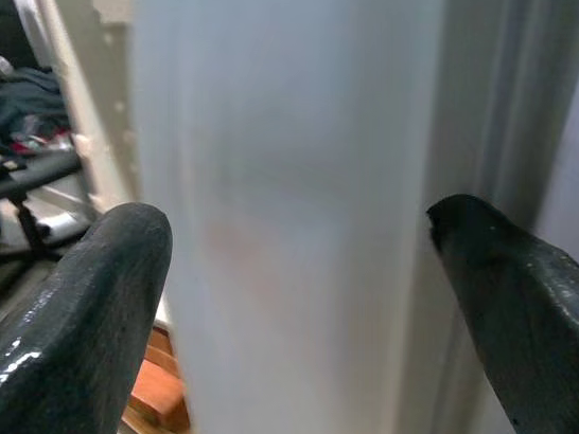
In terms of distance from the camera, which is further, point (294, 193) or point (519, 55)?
point (294, 193)

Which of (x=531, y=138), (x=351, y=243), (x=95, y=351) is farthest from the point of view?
(x=351, y=243)

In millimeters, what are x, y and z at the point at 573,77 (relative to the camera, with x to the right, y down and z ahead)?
(53, -26, 79)

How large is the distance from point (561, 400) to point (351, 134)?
0.226ft

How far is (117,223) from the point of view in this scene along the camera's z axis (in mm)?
82

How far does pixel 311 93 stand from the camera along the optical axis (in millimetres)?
111

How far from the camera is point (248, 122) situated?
0.412ft

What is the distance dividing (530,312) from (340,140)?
0.060 m

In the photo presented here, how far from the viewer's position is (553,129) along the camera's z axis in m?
0.084

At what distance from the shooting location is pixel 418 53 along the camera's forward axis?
8.9 centimetres

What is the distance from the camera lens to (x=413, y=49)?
9.0cm

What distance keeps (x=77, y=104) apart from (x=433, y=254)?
76.6 cm

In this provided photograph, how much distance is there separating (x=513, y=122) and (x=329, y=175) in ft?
0.151

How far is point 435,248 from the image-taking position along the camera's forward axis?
104mm

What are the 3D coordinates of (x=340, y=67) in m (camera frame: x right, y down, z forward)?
(0.013, -0.037, 0.103)

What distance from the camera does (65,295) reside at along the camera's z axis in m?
0.060

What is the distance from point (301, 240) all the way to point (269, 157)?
0.027m

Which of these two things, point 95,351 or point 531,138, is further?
point 531,138

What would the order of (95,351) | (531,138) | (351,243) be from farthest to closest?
(351,243)
(531,138)
(95,351)

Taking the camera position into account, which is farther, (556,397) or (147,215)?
(147,215)

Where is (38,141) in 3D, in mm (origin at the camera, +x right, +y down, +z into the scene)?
(-703, -213, 1158)

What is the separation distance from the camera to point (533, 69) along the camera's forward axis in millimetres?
81

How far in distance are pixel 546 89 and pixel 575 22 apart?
12mm
